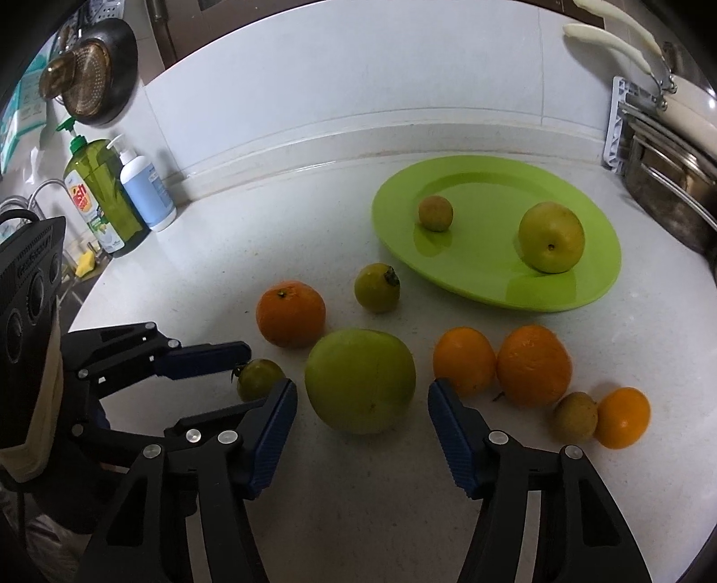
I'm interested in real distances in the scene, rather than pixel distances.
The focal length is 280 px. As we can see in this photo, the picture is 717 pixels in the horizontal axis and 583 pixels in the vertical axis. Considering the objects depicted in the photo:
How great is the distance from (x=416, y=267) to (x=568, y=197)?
0.625 ft

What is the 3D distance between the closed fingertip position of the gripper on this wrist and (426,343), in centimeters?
4.6

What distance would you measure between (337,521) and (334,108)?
41.8 centimetres

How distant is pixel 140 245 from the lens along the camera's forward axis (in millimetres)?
344

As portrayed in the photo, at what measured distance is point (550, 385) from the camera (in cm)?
9.6

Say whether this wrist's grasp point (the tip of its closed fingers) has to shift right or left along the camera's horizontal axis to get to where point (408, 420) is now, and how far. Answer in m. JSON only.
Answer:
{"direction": "right", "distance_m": 0.022}

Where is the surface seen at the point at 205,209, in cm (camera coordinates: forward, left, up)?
(35.0, 23.9, 15.0)

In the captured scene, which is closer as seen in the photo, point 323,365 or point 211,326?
point 323,365

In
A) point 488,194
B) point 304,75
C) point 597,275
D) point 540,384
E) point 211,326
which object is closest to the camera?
point 540,384

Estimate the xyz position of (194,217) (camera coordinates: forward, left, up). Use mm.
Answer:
(342, 253, 136)

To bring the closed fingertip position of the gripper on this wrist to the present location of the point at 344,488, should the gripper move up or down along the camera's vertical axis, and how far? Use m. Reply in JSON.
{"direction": "down", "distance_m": 0.050}

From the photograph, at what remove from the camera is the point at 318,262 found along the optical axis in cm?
21.5

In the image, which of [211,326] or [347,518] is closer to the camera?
[347,518]

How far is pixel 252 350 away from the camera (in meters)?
0.173

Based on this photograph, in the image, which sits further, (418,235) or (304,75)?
(304,75)

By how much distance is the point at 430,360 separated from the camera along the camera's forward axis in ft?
0.480

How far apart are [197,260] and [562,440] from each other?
341 millimetres

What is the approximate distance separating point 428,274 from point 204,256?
0.237 m

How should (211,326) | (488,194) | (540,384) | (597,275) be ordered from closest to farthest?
1. (540,384)
2. (597,275)
3. (211,326)
4. (488,194)

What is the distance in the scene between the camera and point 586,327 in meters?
0.136

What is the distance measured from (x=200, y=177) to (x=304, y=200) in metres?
0.235

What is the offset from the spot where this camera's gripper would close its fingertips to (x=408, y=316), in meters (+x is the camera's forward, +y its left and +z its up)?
(0.038, -0.027, 0.031)

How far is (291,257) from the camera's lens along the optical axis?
0.226 meters

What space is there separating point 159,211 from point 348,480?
450mm

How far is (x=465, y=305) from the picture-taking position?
0.164 metres

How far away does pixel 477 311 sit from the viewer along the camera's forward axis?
16.0cm

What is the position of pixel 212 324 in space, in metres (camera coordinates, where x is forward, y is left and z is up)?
(0.193, 0.118, -0.013)
